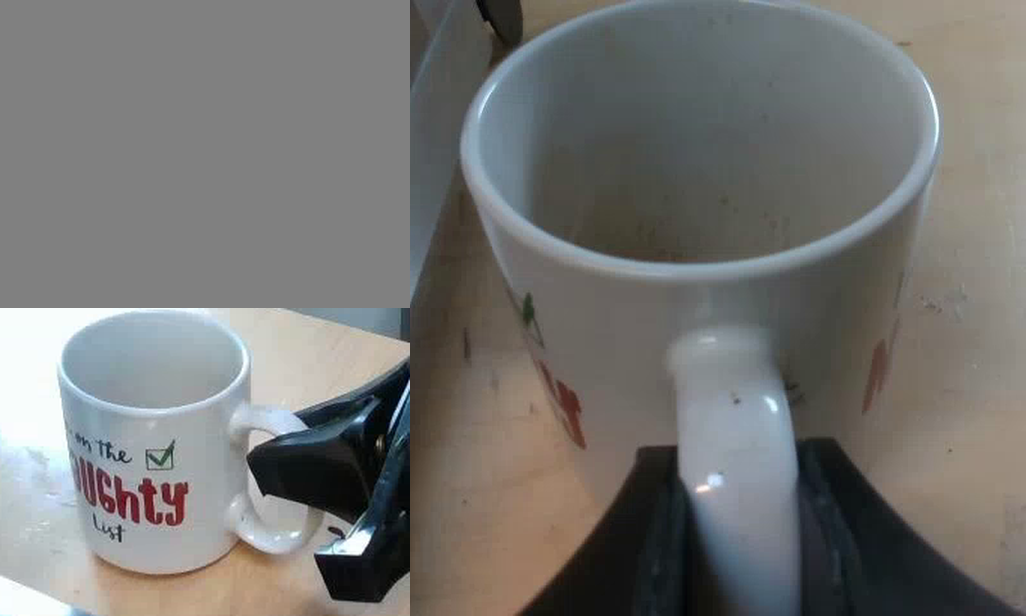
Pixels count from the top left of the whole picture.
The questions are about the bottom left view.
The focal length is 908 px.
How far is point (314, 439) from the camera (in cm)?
34.6
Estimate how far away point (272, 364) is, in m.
0.543
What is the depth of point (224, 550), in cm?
42.9
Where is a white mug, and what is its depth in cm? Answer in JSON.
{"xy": [152, 448], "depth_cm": 36.2}
